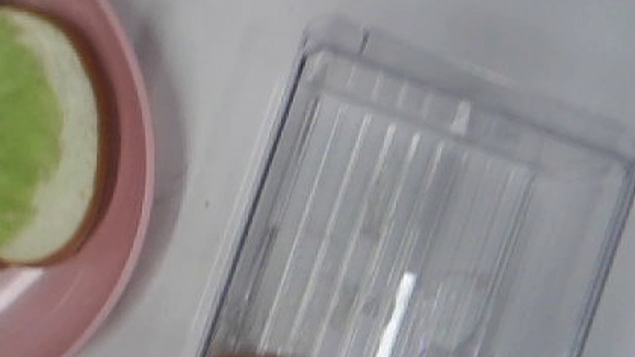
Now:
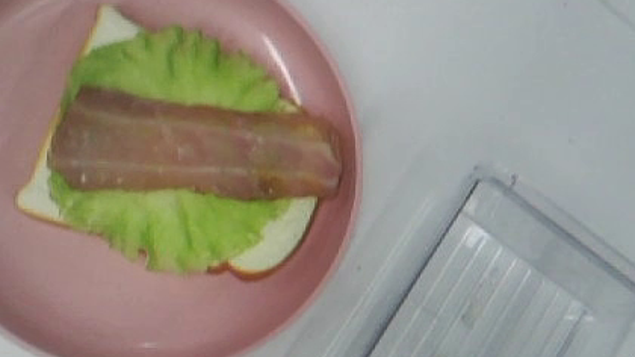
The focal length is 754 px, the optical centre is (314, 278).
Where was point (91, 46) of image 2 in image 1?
out of view
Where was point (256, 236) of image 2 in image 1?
[23, 213]
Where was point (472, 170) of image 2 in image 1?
[329, 23]
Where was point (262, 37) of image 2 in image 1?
out of view
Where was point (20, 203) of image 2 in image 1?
out of view
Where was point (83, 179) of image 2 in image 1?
out of view
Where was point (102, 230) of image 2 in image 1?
out of view
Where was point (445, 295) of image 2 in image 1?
[333, 207]
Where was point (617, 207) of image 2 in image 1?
[551, 16]
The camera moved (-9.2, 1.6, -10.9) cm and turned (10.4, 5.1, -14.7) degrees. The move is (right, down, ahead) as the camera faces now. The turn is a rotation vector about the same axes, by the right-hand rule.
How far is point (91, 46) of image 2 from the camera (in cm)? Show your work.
In image 1: out of view, so can't triangulate
Depth: about 35.1 cm
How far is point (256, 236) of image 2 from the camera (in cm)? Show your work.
In image 1: (23, 213)
Lens distortion: small
Corrected for the turn = (23, 213) rotated by (-10.4, -5.1, 14.7) degrees = (-44, 266)
Shift in x = -44 - 256 = -300 px
Pixels from centre = -44 - 314 = -358 px
Depth = (focal length * move right - pixels from centre * move ahead) / shift = (754 * (-9.2) - (-358) * (-10.9)) / (-300) = (-6936.8 - 3902.2) / (-300) = -10839 / (-300) = 36.1 cm
